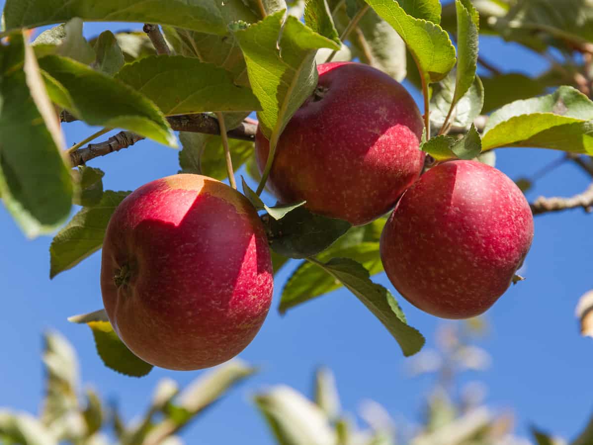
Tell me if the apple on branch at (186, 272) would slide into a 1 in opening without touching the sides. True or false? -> false
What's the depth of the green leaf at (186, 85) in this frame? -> 15.6 in
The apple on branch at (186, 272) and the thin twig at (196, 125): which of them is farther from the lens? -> the thin twig
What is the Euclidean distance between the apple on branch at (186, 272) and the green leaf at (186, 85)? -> 3.0 in
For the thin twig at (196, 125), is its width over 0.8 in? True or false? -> false
